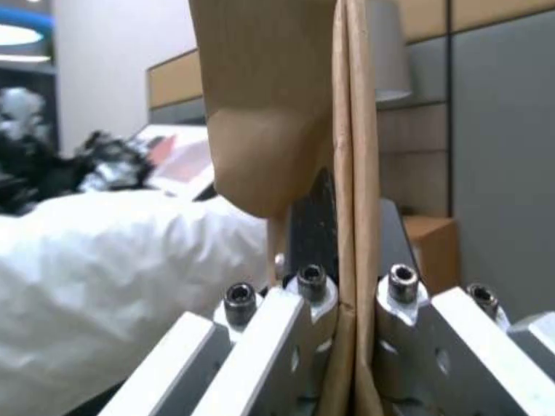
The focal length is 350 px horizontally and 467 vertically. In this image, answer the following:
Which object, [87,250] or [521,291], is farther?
[521,291]

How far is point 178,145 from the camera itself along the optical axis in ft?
5.006

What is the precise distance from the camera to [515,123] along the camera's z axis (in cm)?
107.3

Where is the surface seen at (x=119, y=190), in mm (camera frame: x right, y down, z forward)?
(-576, -51, 1343)

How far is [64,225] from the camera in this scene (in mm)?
730

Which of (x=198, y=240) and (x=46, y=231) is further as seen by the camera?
(x=198, y=240)

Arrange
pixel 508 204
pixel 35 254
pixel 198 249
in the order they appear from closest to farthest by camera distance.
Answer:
pixel 35 254 < pixel 198 249 < pixel 508 204

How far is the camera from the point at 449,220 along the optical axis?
48.92 inches

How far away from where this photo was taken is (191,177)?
115.1 centimetres

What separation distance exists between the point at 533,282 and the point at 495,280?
4.46 inches

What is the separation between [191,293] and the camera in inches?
35.20

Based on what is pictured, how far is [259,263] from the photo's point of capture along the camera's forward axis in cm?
101.0

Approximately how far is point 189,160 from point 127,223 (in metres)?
0.527

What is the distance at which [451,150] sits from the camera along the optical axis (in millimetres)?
1229

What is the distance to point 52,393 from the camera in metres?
0.698

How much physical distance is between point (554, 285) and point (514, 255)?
0.128 m

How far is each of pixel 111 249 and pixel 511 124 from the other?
3.875 feet

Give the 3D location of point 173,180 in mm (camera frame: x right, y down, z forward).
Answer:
(-352, -74, 1233)

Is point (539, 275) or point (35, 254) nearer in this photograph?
point (35, 254)

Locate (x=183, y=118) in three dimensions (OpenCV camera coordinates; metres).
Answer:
(-0.608, -0.442, 2.339)

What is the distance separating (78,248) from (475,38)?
123.3cm

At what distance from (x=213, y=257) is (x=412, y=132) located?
0.851 meters

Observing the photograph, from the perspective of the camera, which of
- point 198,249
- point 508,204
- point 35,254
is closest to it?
point 35,254
